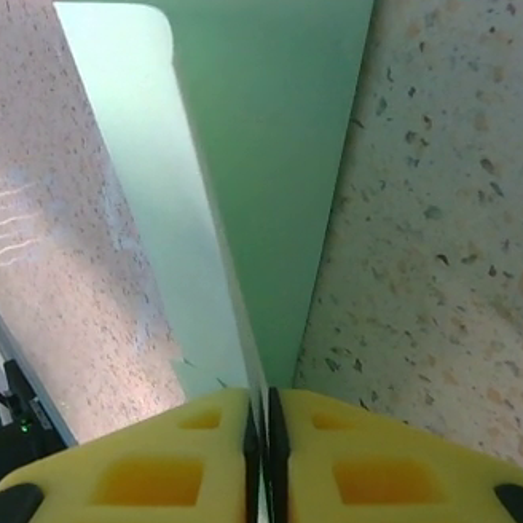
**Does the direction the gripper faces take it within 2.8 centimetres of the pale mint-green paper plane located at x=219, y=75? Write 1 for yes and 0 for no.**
0

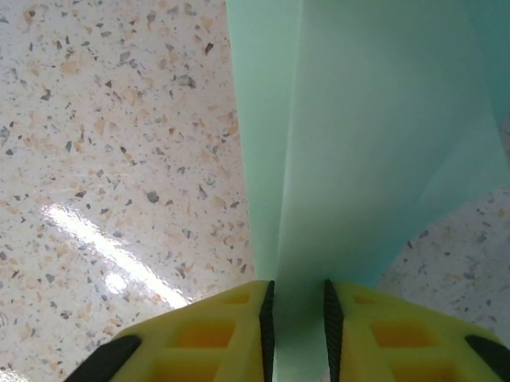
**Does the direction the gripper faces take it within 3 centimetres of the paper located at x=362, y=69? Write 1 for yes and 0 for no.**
0

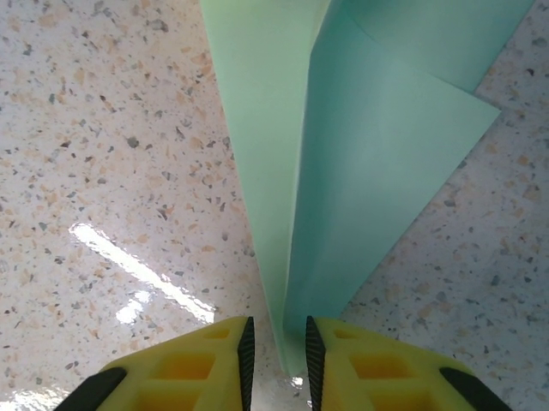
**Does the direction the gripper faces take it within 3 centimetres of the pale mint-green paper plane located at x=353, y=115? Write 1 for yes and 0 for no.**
0

